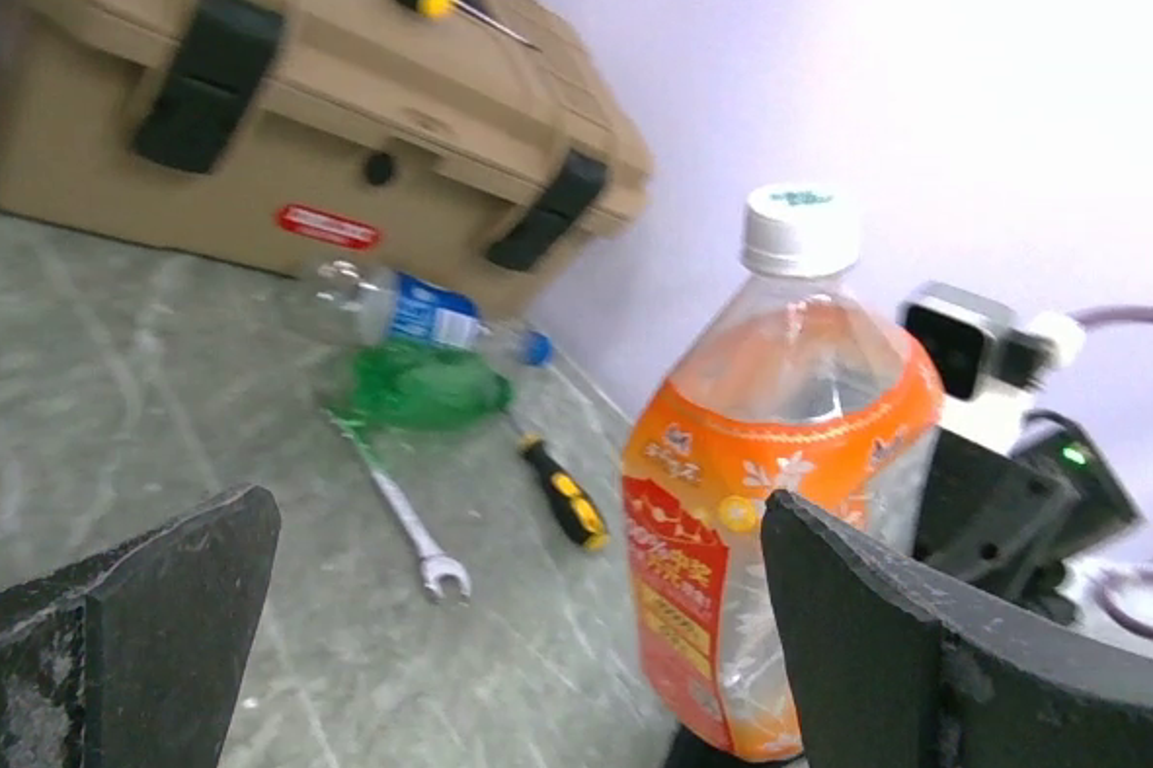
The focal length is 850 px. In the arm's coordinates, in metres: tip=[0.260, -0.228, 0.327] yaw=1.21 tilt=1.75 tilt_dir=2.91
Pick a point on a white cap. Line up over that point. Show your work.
White cap: at (802, 242)
Spot straight below the gripper: below the picture
Offset right in the picture: about 0.058 m
Offset up in the picture: about 0.097 m
Picture right, in the arm's axes = (cos(yaw), sin(yaw)) = (cos(1.21), sin(1.21)) = (0.353, 0.936)
Picture up, in the arm's axes = (-sin(yaw), cos(yaw)) = (-0.936, 0.353)
Move = offset right * picture right + offset up * picture up = 0.058 * (0.353, 0.936) + 0.097 * (-0.936, 0.353) = (-0.070, 0.089) m
Target = tip + move = (0.260, -0.228) + (-0.070, 0.089) = (0.190, -0.139) m
Length of the move = sqrt((-0.070)^2 + 0.089^2) = 0.113 m
Lined up before moving (within 0.02 m)? 0.113 >= 0.02, so no
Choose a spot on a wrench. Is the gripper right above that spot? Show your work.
Wrench: at (439, 566)
Spot straight below the gripper: below the picture
Offset right in the picture: about 0.129 m
Offset up in the picture: about 0.259 m
Picture right, in the arm's axes = (cos(yaw), sin(yaw)) = (cos(1.21), sin(1.21)) = (0.353, 0.936)
Picture up, in the arm's axes = (-sin(yaw), cos(yaw)) = (-0.936, 0.353)
Move = offset right * picture right + offset up * picture up = 0.129 * (0.353, 0.936) + 0.259 * (-0.936, 0.353) = (-0.197, 0.212) m
Target = tip + move = (0.260, -0.228) + (-0.197, 0.212) = (0.063, -0.016) m
Length of the move = sqrt((-0.197)^2 + 0.212^2) = 0.289 m
Lined up (within 0.02 m)? 0.289 >= 0.02, so no
